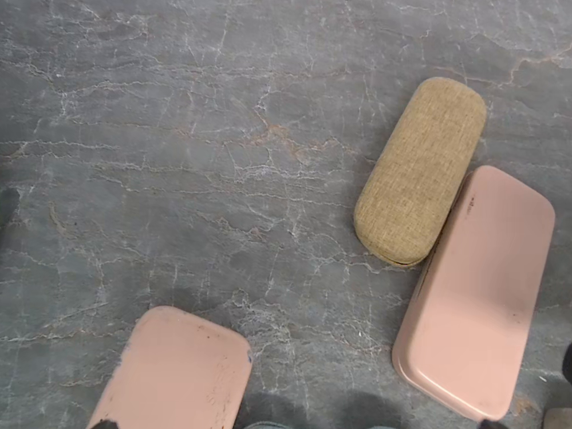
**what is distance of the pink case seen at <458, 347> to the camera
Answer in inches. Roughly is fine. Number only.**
9

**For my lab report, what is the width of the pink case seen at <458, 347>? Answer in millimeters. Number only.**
75

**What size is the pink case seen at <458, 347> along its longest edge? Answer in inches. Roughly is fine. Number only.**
6

